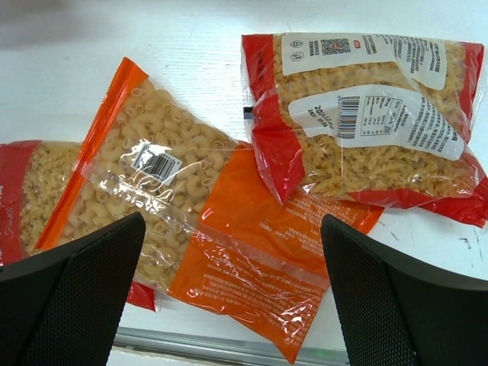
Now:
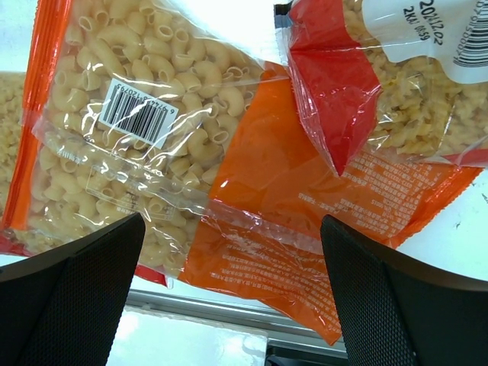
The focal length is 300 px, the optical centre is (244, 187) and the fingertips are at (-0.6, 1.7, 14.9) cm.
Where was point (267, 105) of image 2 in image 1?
[238, 164]
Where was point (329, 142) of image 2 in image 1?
[276, 184]
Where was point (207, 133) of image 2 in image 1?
[199, 178]
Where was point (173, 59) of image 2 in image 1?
[181, 133]
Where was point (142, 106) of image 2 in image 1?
[159, 158]
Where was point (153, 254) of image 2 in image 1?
[150, 271]
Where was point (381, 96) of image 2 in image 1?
[305, 156]
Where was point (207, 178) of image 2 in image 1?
[197, 208]
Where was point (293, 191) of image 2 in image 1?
[255, 220]
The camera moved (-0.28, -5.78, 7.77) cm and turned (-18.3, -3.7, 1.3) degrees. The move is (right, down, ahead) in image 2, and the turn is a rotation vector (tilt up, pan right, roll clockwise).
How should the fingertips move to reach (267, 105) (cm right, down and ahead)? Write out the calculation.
Match in image 1: (238, 164)
Lens distortion: small
Without the rotation = (238, 164) rotated by (18.3, 3.7, -1.3) degrees = (256, 61)
Disparity in y = 61 − 105 = -44 px
Pixels from centre = 61 − 187 = -126 px
Depth = (focal length × move down − pixels from centre × move ahead) ÷ disparity = (300 × (-5.78) − (-126) × 7.77) ÷ (-44) = (-1734 − (-979.02)) ÷ (-44) = -754.98 ÷ (-44) = 17.2 cm
Right of the camera = (x − centre x) × depth ÷ focal length = (267 − 244) × 17.2 ÷ 300 = 1.3 cm
Down from the camera = (y − centre y) × depth ÷ focal length = (105 − 187) × 17.2 ÷ 300 = -4.7 cm
Offset = (right, down, depth) − fingertips = (1.3, -4.7, 17.2) − (-0.6, 1.7, 14.9) = (1.9, -6.4, 2.3) cm
Between the fingers? no
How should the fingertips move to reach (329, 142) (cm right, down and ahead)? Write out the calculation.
Match in image 1: (276, 184)
Lens distortion: small
Without the rotation = (276, 184) rotated by (18.3, 3.7, -1.3) degrees = (297, 83)
Disparity in y = 83 − 142 = -59 px
Pixels from centre = 83 − 187 = -104 px
Depth = (focal length × move down − pixels from centre × move ahead) ÷ disparity = (300 × (-5.78) − (-104) × 7.77) ÷ (-59) = (-1734 − (-808.08)) ÷ (-59) = -925.92 ÷ (-59) = 15.7 cm
Right of the camera = (x − centre x) × depth ÷ focal length = (329 − 244) × 15.7 ÷ 300 = 4.4 cm
Down from the camera = (y − centre y) × depth ÷ focal length = (142 − 187) × 15.7 ÷ 300 = -2.4 cm
Offset = (right, down, depth) − fingertips = (4.4, -2.4, 15.7) − (-0.6, 1.7, 14.9) = (5.0, -4.1, 0.8) cm
Between the fingers? no
